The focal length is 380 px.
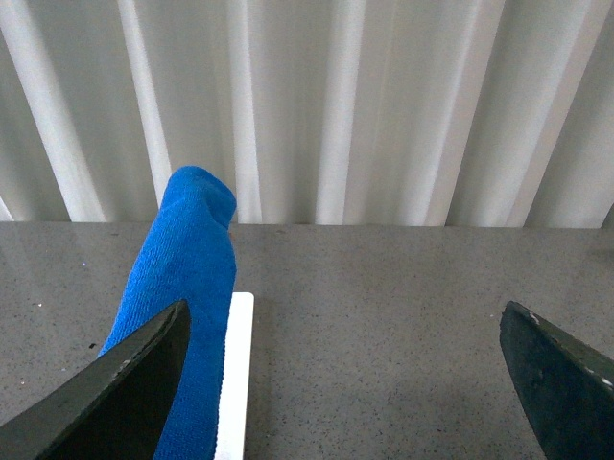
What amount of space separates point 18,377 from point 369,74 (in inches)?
22.61

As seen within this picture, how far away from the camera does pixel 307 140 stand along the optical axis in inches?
24.88

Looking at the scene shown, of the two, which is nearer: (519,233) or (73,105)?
(73,105)

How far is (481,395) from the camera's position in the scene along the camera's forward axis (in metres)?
0.406

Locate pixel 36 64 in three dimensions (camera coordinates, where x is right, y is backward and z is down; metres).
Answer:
(-0.374, -0.526, -0.238)

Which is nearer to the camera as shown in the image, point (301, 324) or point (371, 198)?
point (301, 324)

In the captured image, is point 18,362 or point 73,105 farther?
point 73,105

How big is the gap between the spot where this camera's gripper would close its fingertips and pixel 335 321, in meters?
0.399

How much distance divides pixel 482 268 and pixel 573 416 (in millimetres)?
573

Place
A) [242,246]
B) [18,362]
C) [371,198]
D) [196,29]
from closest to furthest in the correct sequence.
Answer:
[18,362]
[196,29]
[242,246]
[371,198]

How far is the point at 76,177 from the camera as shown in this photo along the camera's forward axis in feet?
2.054

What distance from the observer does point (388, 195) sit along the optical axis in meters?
0.708

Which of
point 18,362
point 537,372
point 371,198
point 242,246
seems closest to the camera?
point 537,372

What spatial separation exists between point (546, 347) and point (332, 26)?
0.540m

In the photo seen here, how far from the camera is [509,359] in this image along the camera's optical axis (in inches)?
3.81

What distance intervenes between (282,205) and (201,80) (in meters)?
0.240

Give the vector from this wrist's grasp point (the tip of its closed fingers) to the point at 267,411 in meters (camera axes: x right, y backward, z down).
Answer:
(-0.048, -0.278, 0.154)

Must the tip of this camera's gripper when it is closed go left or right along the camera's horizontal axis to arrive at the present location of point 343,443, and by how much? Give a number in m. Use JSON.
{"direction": "right", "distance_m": 0.026}

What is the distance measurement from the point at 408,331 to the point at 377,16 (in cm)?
41.7

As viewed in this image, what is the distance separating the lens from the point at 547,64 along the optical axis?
55.7 centimetres

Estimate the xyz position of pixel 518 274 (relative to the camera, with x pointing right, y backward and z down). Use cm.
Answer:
(33.2, -59.6, 6.1)

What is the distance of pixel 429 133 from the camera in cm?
61.8

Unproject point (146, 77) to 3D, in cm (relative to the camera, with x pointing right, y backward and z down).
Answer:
(-22.4, -53.2, -22.2)

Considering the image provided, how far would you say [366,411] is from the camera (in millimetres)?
383

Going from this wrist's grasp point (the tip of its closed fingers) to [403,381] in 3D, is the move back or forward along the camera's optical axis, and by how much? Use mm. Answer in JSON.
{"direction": "forward", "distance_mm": 315}

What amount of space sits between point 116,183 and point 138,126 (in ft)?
0.381

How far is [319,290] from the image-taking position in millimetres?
541
